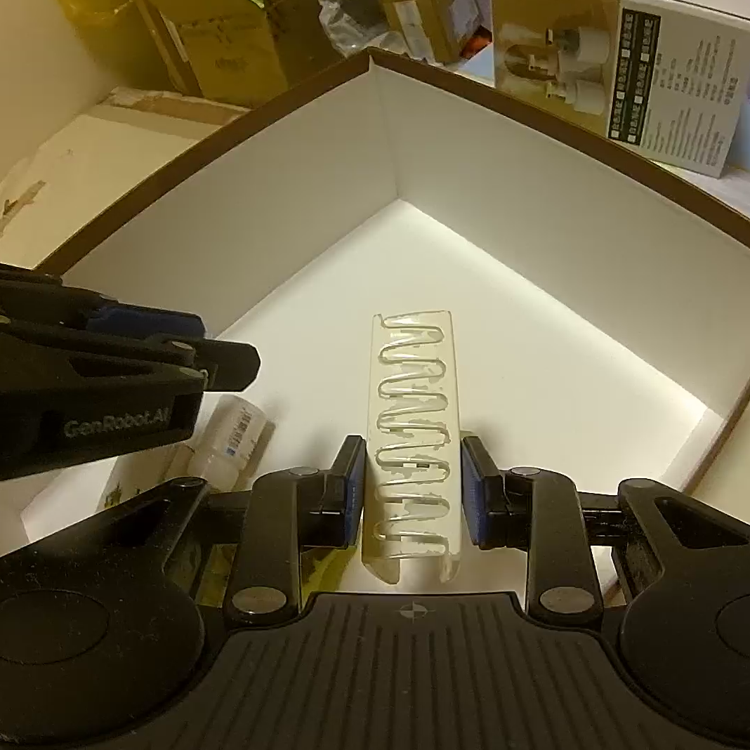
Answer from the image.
the white wavy-slot rack - width - 2.3 centimetres
white bottle (x, y) - (x=232, y=435)
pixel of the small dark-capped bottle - Small dark-capped bottle not found
